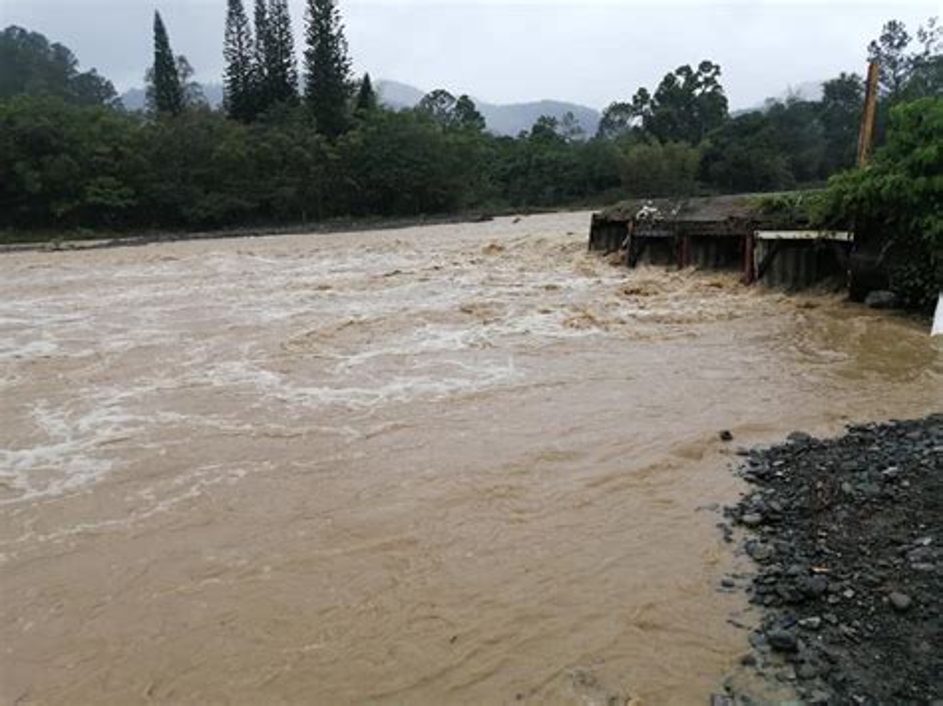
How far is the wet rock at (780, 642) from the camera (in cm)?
429.3
